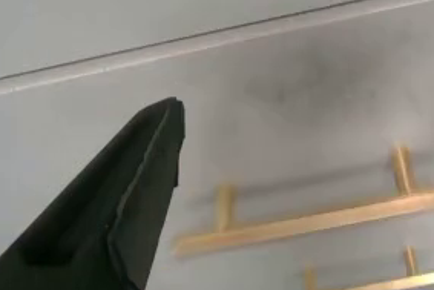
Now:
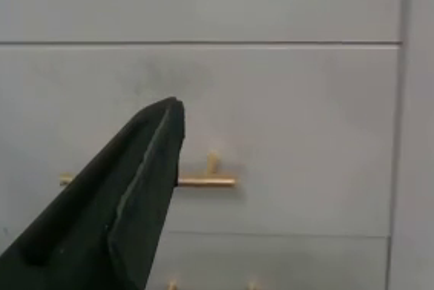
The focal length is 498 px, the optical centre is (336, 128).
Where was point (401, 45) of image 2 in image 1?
out of view
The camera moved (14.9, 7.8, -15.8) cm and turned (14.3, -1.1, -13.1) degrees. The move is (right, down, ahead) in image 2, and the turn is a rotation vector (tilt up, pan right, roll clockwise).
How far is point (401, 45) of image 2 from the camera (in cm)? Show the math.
Match in image 1: out of view, so can't triangulate
Depth by eye ≈ 33.3 cm
